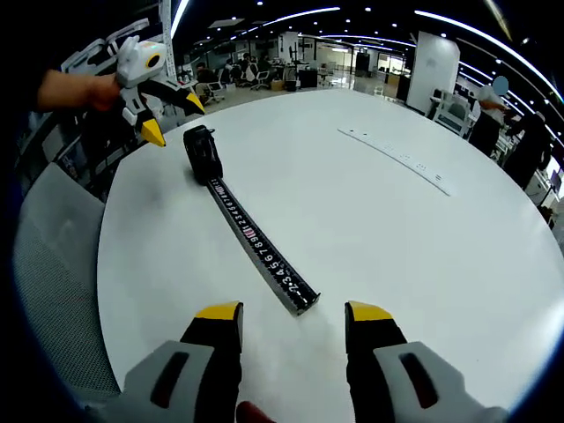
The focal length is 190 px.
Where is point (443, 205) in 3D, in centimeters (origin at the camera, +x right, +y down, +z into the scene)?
(26.6, -1.8, 24.1)

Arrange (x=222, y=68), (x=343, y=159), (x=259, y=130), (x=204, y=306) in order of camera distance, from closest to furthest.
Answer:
1. (x=204, y=306)
2. (x=343, y=159)
3. (x=259, y=130)
4. (x=222, y=68)

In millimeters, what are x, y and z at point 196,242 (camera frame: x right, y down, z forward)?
(-114, 33, 211)

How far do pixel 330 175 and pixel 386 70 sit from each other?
6.352 m

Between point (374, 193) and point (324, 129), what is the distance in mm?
242

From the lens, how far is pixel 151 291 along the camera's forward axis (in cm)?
16.5

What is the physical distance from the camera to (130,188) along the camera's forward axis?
306 millimetres

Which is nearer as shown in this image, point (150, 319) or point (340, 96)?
point (150, 319)

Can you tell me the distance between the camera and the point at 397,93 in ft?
12.360

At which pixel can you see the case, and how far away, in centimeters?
(201,150), 25.2 centimeters

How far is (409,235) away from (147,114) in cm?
40.3

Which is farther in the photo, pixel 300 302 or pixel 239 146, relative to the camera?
pixel 239 146

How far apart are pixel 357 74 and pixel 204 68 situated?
183.13 inches

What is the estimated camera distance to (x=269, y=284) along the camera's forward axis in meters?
0.177

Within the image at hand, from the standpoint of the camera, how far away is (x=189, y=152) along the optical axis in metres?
0.260

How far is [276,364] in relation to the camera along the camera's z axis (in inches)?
4.92

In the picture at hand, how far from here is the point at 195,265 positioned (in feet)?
0.626

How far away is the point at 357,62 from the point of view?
4227mm
